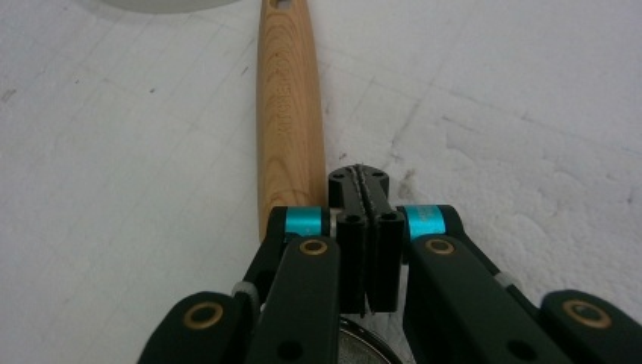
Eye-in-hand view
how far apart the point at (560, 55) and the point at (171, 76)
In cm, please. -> 15.5
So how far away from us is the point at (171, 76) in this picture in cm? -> 14.7
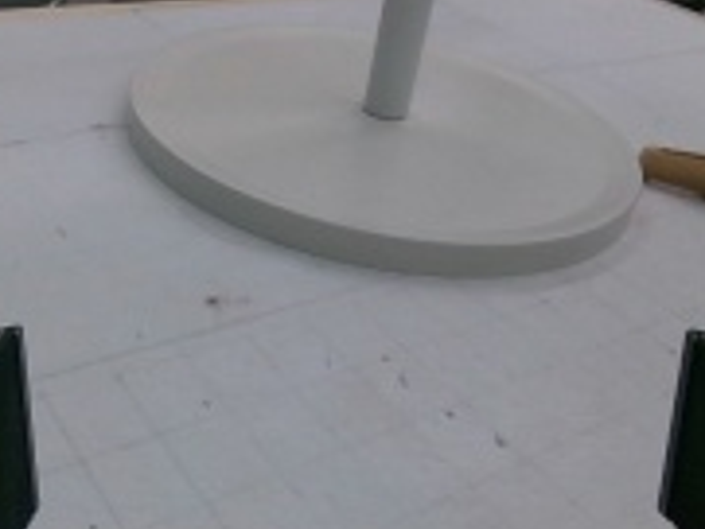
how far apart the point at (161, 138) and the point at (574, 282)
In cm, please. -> 15.7
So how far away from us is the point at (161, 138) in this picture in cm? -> 31.0
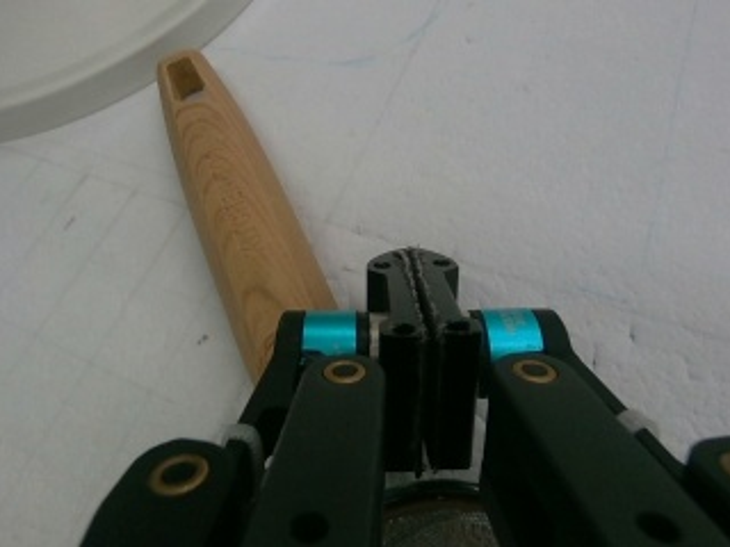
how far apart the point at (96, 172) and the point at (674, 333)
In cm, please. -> 15.9
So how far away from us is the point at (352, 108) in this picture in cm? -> 14.6
